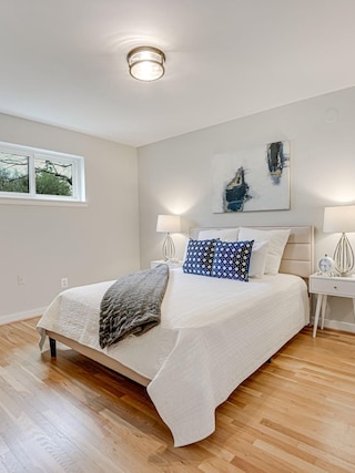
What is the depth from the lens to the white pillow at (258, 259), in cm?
296.2
